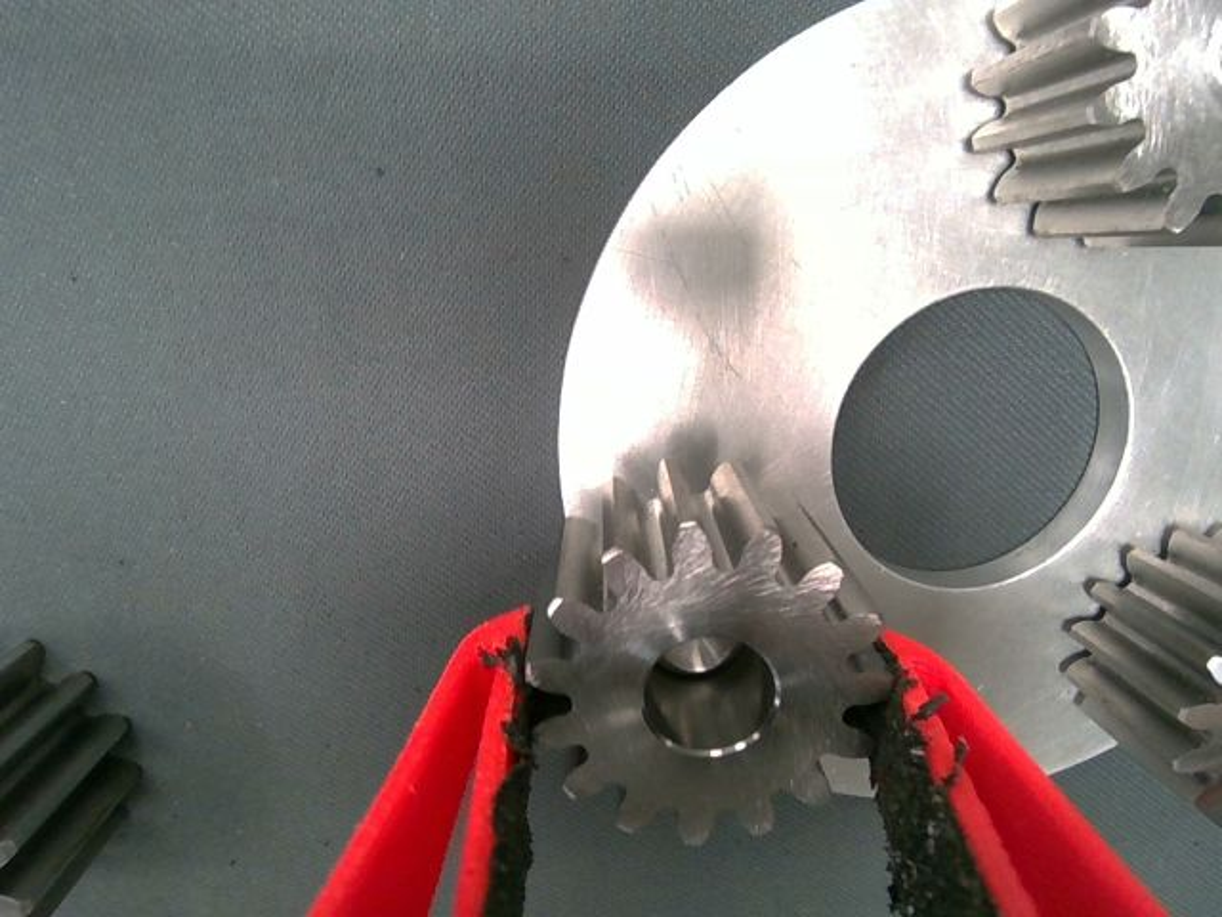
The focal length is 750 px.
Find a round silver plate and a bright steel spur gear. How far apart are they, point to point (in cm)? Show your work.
Round silver plate: pixel (816, 209), depth ~ 11.2 cm
Bright steel spur gear: pixel (718, 667), depth ~ 9.4 cm
Gap in the image plane ~ 6.6 cm
Depth gap = 11.2 - 9.4 = 1.8 cm
Total distance = sqrt(gap in the image plane**2 + depth gap**2) = sqrt(6.6**2 + 1.8**2) = 6.8 cm
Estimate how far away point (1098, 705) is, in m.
0.13
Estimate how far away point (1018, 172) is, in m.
0.11
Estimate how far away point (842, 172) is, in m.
0.11
